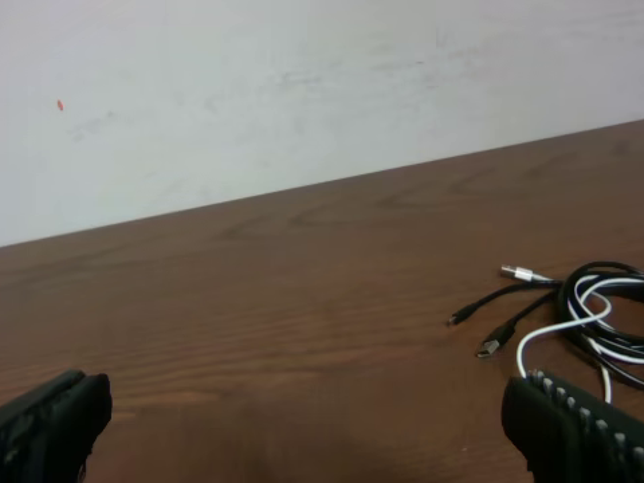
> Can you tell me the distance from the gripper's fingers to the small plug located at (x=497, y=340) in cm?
26.1
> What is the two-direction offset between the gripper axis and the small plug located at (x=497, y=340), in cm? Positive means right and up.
(13.6, -13.0)
